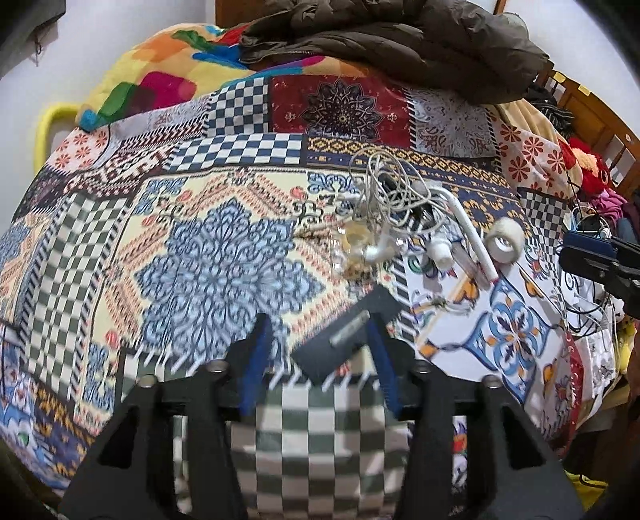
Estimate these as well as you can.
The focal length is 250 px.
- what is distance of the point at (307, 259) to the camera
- 16.9cm
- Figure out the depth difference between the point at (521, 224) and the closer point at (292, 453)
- 11.2cm
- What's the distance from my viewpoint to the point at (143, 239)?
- 16.7cm
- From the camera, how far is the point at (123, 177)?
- 21.0cm
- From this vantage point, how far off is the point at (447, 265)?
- 15.1cm
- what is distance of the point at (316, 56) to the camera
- 27.3cm
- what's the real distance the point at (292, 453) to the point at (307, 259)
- 12.5cm
